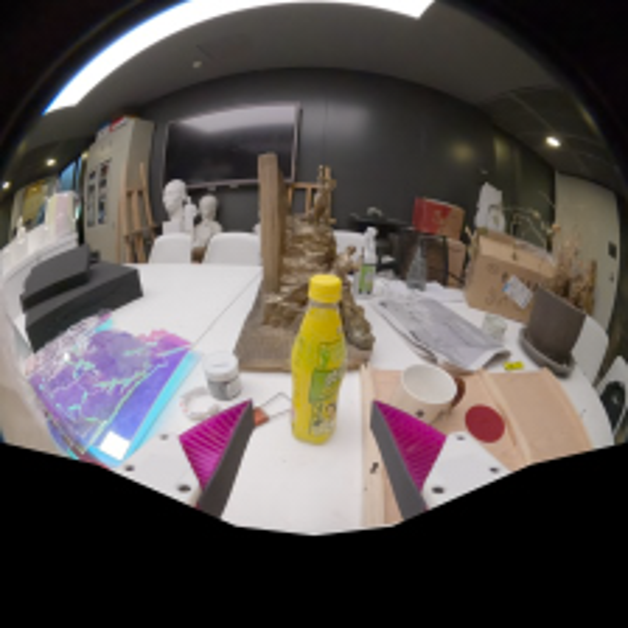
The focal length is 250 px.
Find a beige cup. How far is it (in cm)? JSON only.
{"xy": [424, 391], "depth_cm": 33.4}
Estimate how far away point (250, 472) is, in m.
0.253
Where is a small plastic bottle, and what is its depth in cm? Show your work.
Location: (318, 349)
Edges: (292, 358), (343, 358)
Apparent size = 343 - 292 = 51 px
Real size: about 5.2 cm
Depth = focal length * real size / apparent size = 250 * 5.2 / 51 = 25.5 cm
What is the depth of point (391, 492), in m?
0.228
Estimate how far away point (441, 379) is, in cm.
31.3
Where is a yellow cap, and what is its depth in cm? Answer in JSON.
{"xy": [326, 290], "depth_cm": 22.2}
